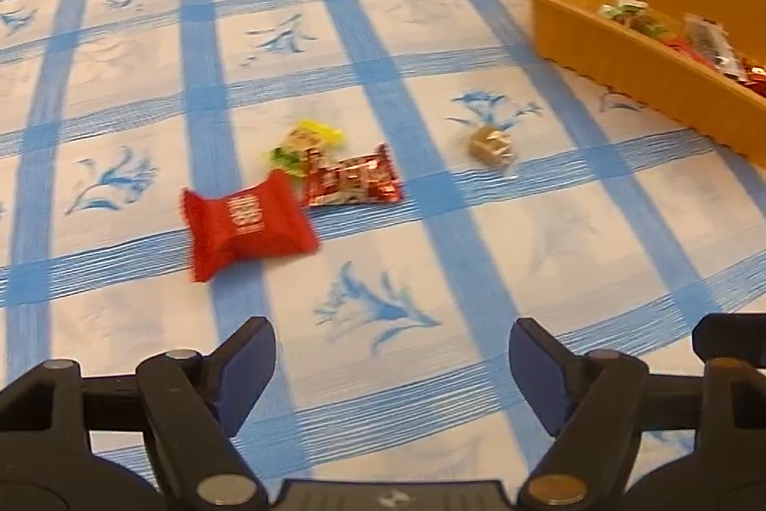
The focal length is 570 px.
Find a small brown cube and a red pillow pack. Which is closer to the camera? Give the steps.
Small brown cube: pixel (491, 149), depth: about 33.1 cm
Red pillow pack: pixel (246, 227), depth: about 26.5 cm
Compare the depths: 26.5 < 33.1
Answer: red pillow pack
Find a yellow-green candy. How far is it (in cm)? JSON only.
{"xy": [307, 143], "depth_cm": 32.1}
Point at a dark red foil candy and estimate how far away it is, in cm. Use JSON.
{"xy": [354, 182], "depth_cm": 30.3}
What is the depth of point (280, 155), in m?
0.318
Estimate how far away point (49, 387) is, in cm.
7.9
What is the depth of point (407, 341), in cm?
26.2
